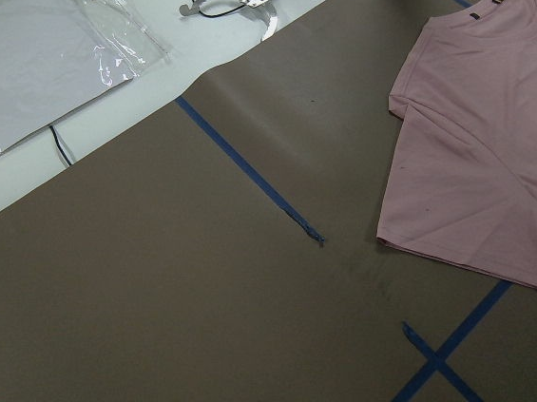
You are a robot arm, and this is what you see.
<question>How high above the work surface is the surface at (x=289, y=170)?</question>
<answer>Approx. 0.0cm.</answer>
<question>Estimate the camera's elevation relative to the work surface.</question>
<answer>Approx. 43.2cm.</answer>
